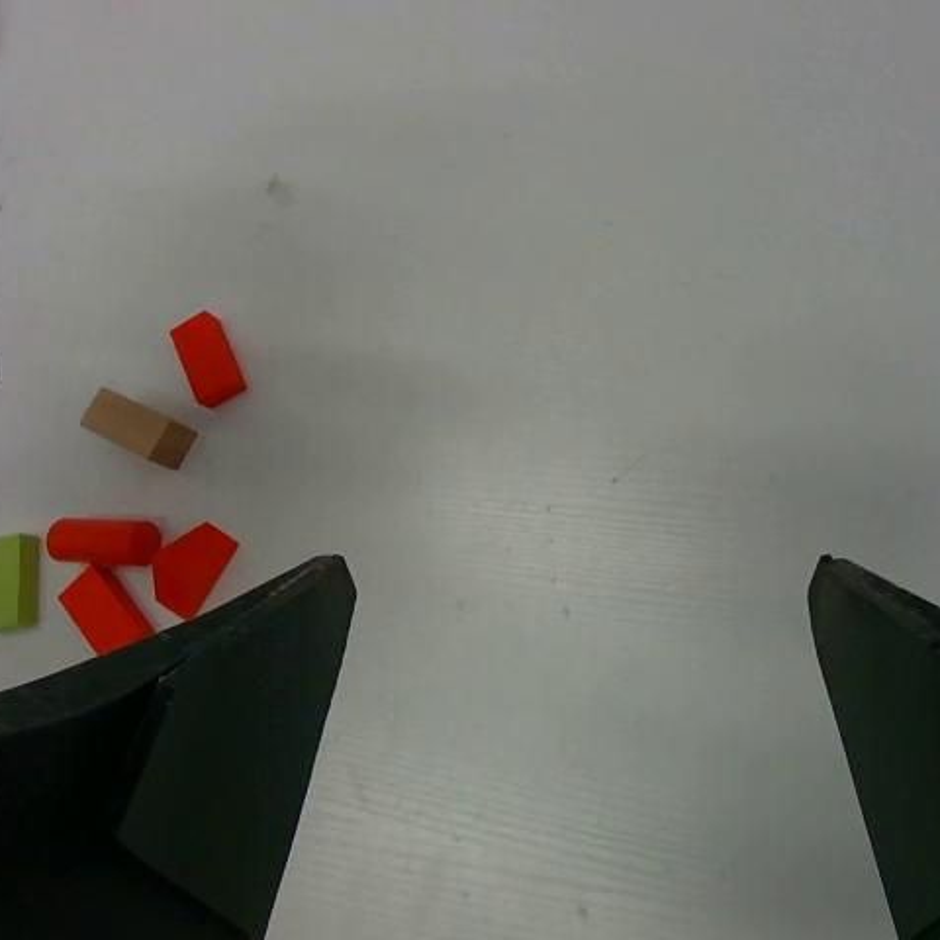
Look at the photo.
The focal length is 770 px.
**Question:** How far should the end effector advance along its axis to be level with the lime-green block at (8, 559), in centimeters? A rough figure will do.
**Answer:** 15 centimeters

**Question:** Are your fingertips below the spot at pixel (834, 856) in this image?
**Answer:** nope

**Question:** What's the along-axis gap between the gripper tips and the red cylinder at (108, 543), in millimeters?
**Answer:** 144 millimeters

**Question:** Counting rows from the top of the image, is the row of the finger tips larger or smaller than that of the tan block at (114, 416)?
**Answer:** larger

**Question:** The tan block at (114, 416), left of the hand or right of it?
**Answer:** left

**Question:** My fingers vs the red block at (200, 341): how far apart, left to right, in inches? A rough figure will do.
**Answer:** left by 8 inches

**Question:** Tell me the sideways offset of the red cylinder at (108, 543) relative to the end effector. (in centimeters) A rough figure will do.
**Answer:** left by 24 centimeters

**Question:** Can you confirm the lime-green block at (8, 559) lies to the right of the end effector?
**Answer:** nope

